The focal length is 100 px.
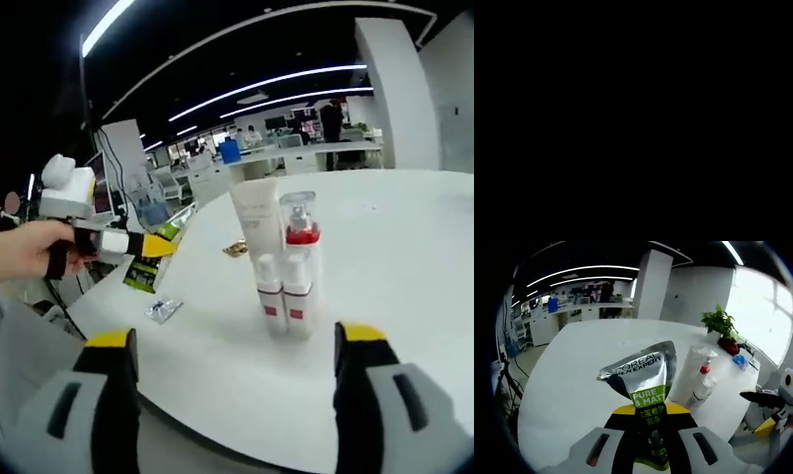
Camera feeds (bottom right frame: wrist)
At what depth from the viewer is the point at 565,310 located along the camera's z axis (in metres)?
1.564

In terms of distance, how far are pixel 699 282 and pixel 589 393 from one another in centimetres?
319.3

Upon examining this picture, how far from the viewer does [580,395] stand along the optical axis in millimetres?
234

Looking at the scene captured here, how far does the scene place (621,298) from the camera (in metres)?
2.894

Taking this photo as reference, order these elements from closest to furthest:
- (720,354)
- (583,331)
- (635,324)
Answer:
(583,331), (720,354), (635,324)

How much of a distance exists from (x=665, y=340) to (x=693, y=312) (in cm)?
238.7

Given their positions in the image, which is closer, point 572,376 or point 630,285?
point 572,376

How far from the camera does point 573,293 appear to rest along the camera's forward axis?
2.871 m

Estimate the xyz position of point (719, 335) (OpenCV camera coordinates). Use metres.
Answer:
(0.675, -0.241, 0.772)

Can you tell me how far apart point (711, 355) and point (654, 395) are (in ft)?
0.574

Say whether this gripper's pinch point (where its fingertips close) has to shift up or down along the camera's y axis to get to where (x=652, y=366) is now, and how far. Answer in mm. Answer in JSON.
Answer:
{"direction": "up", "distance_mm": 45}

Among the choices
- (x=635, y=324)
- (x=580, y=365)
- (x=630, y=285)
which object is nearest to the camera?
(x=580, y=365)

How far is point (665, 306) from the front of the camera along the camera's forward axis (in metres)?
3.114

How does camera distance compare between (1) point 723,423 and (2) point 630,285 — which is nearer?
(1) point 723,423

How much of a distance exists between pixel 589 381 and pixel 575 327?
0.651 meters

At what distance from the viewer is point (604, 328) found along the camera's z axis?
0.678 metres

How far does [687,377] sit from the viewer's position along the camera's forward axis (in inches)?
7.63

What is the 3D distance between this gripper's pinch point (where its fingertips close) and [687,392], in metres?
0.139

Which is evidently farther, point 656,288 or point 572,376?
point 656,288

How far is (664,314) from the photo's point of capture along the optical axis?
128.56 inches

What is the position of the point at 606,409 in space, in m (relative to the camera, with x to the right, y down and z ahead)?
(-0.102, 0.122, 0.224)

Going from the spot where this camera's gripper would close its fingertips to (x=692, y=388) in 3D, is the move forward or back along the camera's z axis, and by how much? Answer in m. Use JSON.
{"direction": "forward", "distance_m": 0.090}

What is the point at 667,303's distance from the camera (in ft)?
9.917

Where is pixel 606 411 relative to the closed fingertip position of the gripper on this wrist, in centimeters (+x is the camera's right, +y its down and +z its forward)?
(-9.9, 7.6, 9.3)

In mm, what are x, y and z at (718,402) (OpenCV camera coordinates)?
(257, 151, 282)

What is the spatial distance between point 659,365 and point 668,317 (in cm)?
349.6

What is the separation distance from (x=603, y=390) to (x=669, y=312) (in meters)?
3.400
